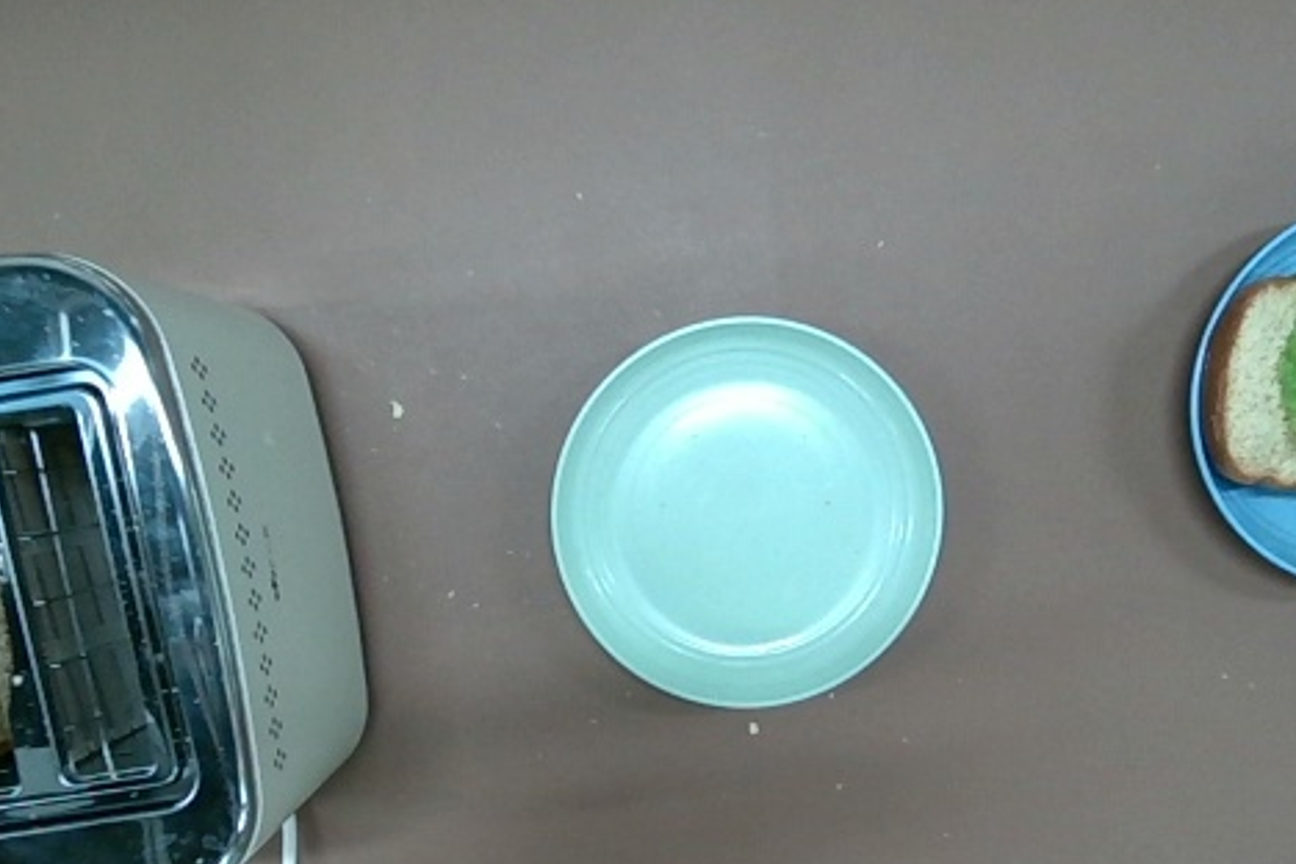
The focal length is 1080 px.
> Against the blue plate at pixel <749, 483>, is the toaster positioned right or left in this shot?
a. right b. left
b
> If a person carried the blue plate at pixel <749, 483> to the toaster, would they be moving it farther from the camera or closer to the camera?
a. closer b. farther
a
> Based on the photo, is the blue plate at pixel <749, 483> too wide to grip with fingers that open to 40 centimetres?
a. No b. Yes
a
